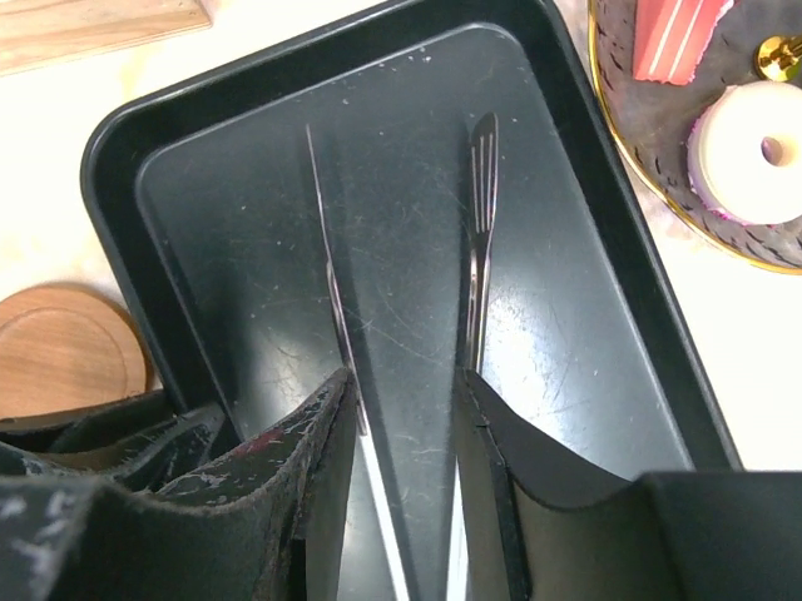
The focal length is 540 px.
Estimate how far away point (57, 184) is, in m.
0.267
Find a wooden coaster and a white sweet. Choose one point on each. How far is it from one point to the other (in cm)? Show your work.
Wooden coaster: at (55, 357), depth ≈ 26.6 cm
White sweet: at (763, 140), depth ≈ 25.5 cm
Gap in the image plane ≈ 35.9 cm
Depth gap = 26.6 - 25.5 = 1.1 cm
Distance = √(gap in the image plane² + depth gap²) = √(35.9² + 1.1²) = 35.9 cm
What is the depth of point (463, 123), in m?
0.278
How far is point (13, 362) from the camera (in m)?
0.265
